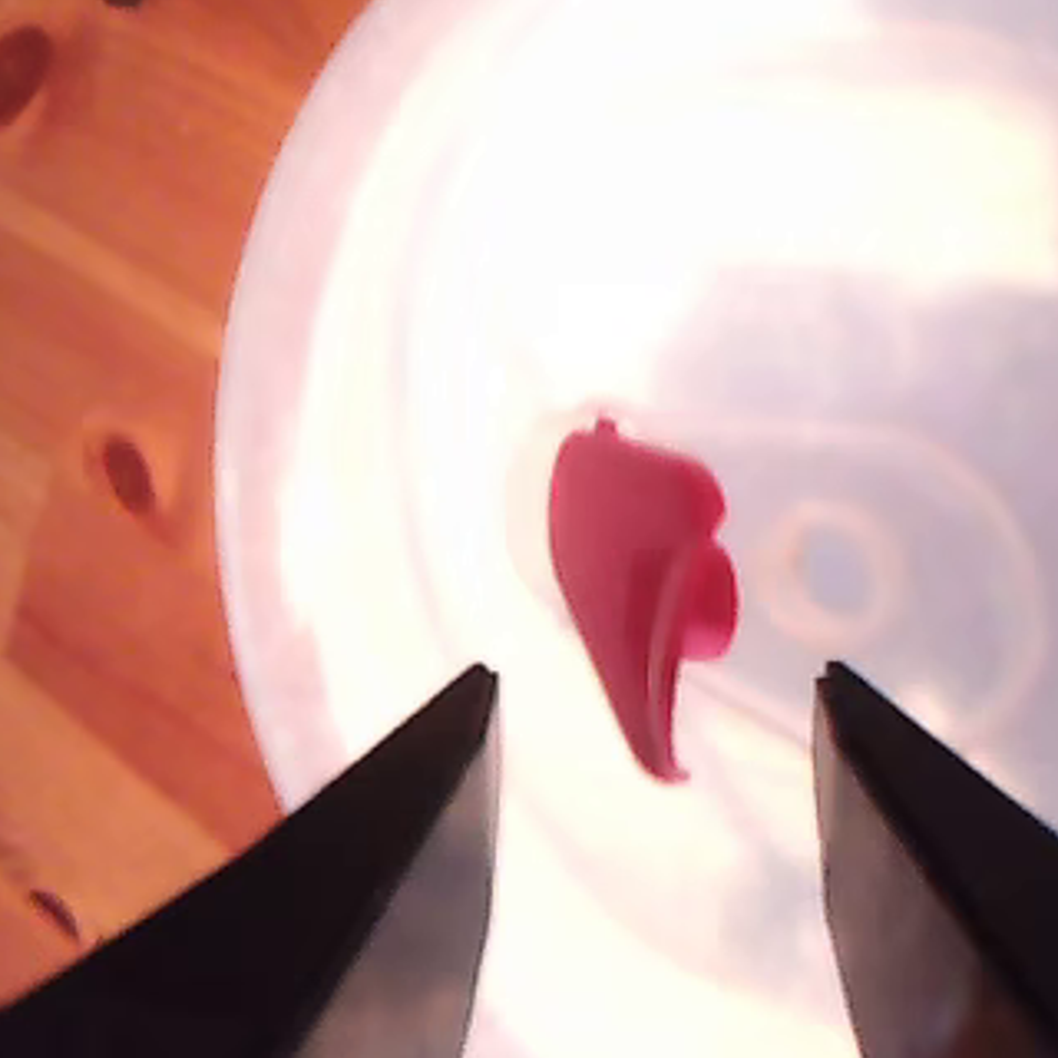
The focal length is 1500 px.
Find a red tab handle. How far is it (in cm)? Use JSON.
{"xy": [649, 583], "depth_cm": 21.6}
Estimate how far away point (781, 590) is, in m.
0.219
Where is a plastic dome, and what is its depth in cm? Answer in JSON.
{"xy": [1043, 256], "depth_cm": 19.4}
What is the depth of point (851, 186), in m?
0.207
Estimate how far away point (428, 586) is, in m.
0.247
